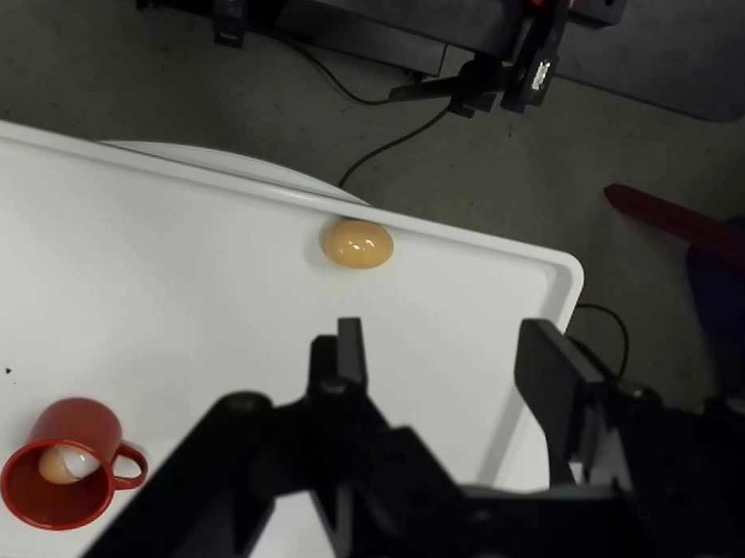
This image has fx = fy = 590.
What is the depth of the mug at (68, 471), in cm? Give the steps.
True size ≈ 10.4 cm
Edges: (33, 425), (100, 513)
Apparent size = √((100 - 33)² + (513 - 425)²) = 111 px
Distance from the camera = focal length · true size / apparent size = 590 · 10.4 / 111 = 55.3 cm
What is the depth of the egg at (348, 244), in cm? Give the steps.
True size ≈ 6.5 cm
Edges: (323, 244), (393, 244)
Apparent size = 393 - 323 = 70 px
Distance from the camera = focal length · true size / apparent size = 590 · 6.5 / 70 = 54.8 cm
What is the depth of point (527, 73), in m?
0.383
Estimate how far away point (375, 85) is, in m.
1.325
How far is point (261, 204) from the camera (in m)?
0.547
